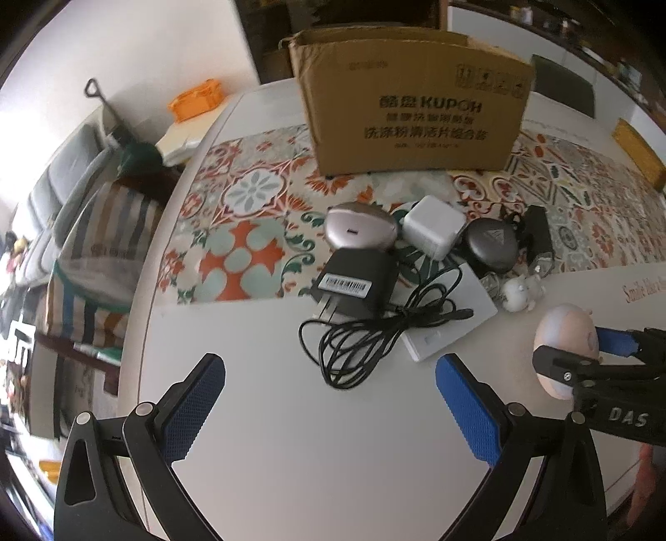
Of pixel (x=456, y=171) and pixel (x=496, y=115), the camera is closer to pixel (x=496, y=115).
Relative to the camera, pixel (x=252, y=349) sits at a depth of 0.194 m.
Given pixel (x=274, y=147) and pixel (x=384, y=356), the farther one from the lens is pixel (x=274, y=147).
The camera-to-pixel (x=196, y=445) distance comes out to 0.160 m.
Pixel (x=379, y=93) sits 0.178 m from the camera.
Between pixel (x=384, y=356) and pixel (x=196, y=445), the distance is 0.173 m.
